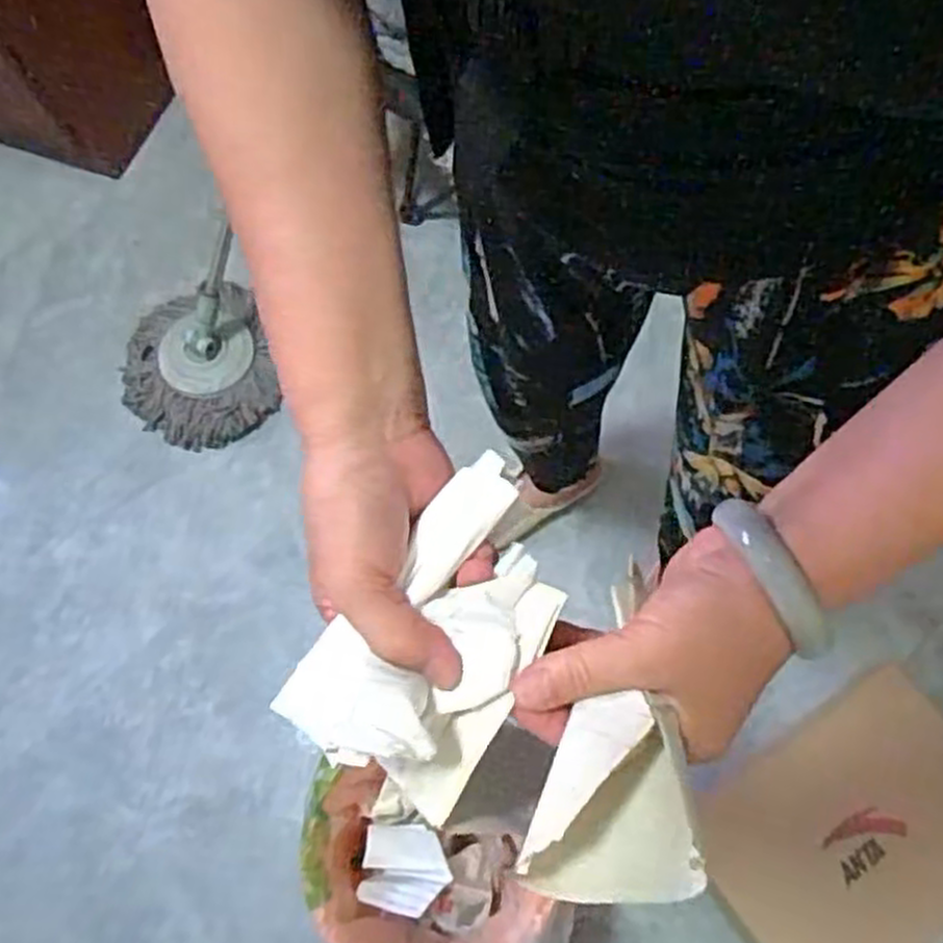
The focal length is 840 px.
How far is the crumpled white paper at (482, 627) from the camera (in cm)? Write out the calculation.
Edge pixels: (516, 488), (327, 759)
True size ≈ 13.6 cm
Apparent size = √((516 - 327)² + (759 - 488)²) = 330 px
Depth = focal length · true size / apparent size = 840 · 13.6 / 330 = 34.6 cm
